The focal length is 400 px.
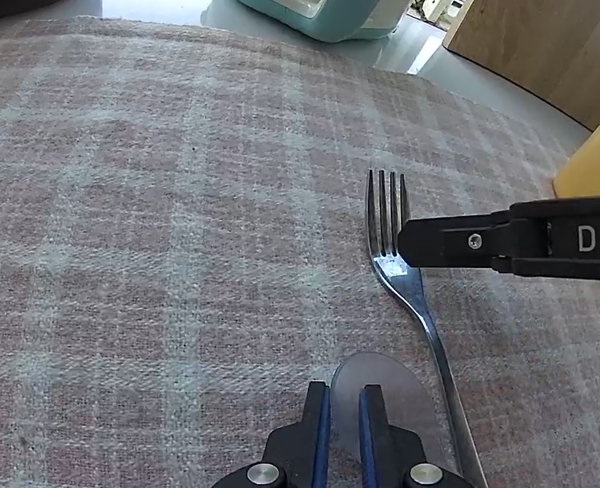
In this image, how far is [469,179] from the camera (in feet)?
0.752

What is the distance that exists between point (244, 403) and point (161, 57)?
189 mm

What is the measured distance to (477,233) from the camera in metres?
0.124

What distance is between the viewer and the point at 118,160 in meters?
0.153

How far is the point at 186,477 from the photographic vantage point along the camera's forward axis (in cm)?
9.6

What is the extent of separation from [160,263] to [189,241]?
0.014 meters

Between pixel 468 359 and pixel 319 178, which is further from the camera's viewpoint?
pixel 319 178

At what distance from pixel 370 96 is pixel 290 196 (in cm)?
11.8

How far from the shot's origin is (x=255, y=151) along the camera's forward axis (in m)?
0.181

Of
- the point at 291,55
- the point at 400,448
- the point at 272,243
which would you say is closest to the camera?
the point at 400,448

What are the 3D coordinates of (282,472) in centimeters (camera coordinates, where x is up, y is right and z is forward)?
(-4.6, -0.5, 7.3)

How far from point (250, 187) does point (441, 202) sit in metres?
0.103

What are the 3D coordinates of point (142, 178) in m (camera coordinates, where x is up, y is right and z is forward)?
(0.027, -0.063, 0.152)

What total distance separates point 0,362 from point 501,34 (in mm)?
500

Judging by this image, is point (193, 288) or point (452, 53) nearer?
point (193, 288)

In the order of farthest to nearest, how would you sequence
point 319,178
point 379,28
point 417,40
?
point 417,40, point 379,28, point 319,178

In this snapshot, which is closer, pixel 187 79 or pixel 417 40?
pixel 187 79

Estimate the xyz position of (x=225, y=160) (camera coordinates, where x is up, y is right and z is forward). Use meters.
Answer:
(0.037, -0.032, 0.171)

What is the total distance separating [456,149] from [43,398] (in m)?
0.255

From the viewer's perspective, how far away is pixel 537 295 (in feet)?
0.624

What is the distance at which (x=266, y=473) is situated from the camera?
0.073m

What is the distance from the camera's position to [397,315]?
0.499ft

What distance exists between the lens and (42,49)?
18.1 cm
